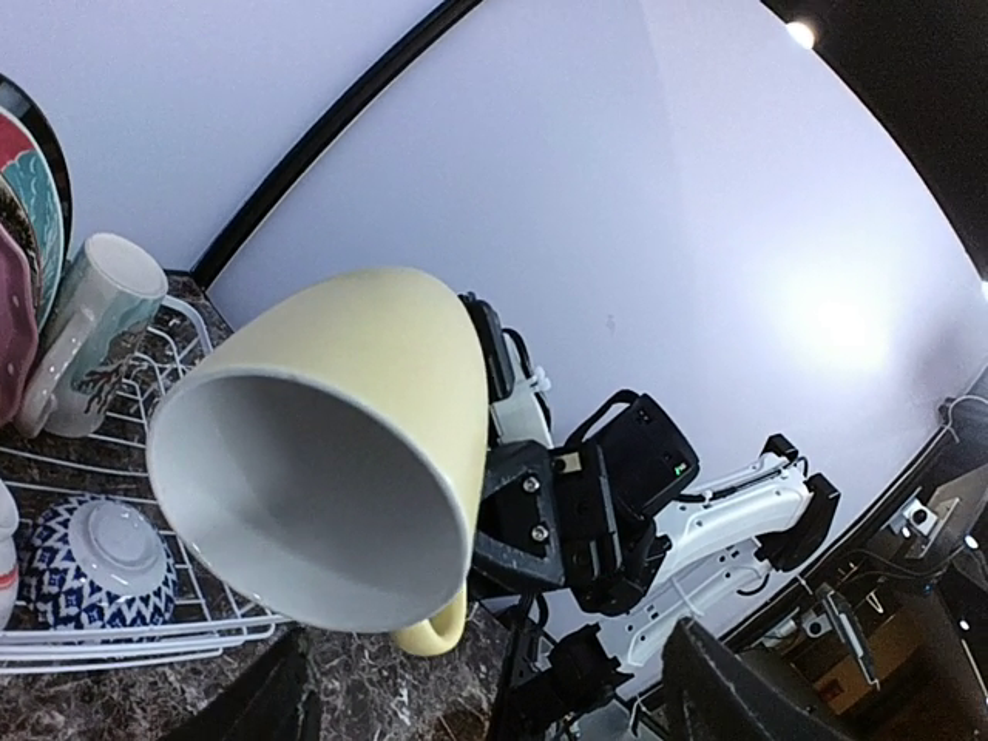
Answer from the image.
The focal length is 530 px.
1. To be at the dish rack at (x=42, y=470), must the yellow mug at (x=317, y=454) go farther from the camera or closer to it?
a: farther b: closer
a
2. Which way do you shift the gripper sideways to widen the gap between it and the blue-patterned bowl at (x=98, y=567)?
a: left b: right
b
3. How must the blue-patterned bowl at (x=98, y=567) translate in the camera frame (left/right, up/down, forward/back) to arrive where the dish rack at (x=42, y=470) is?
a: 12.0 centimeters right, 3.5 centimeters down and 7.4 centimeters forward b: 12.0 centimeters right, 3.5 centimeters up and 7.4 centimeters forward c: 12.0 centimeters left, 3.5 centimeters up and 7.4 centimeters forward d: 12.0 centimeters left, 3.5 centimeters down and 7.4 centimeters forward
c
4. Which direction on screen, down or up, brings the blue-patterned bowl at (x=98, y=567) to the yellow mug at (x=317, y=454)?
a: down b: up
b
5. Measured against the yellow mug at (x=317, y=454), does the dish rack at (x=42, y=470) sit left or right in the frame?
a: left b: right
a
